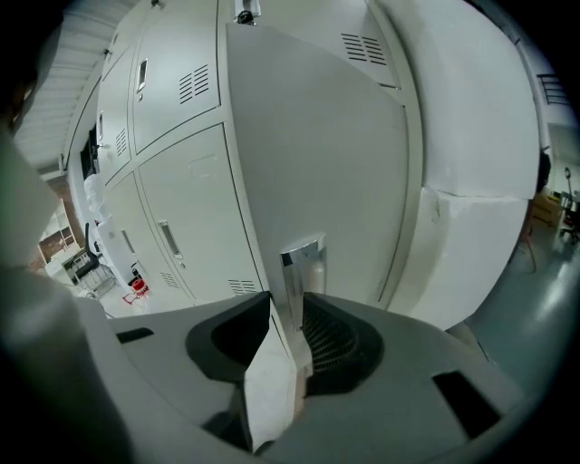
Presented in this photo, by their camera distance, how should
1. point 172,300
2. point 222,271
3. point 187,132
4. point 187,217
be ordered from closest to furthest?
point 187,132 → point 187,217 → point 222,271 → point 172,300

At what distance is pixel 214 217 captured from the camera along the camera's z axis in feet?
0.791

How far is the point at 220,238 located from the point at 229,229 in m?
0.033

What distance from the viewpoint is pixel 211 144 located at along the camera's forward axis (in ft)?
0.616

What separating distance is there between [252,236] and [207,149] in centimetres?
17.3

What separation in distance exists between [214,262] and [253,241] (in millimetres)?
120

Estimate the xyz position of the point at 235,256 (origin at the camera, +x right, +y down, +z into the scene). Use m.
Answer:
(-0.113, 0.055, 0.270)

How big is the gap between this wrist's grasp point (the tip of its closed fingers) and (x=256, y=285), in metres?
0.214

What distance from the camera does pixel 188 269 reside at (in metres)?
0.306

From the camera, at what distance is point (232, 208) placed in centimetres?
23.1

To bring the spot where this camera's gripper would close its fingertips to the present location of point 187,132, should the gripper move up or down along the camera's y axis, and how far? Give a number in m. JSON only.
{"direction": "up", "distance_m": 0.226}

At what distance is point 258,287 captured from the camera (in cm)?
29.6

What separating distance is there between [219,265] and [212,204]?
5.59 inches

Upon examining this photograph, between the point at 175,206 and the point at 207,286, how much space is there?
22.3cm

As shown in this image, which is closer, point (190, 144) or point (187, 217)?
point (190, 144)

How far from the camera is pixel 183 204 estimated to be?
0.237 metres

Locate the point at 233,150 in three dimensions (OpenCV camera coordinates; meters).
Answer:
(-0.089, -0.125, 0.191)

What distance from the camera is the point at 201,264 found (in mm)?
292

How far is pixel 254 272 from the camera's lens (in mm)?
281

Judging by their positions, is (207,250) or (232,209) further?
(207,250)

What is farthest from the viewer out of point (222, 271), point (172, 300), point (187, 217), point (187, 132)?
point (172, 300)

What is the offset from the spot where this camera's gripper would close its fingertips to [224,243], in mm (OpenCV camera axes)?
(-126, -25, 154)

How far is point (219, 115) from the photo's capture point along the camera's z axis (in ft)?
0.548

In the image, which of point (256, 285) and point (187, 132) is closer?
point (187, 132)

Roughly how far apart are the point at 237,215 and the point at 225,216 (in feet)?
0.087

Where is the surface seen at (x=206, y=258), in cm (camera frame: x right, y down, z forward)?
(-19.3, 6.8, 28.3)
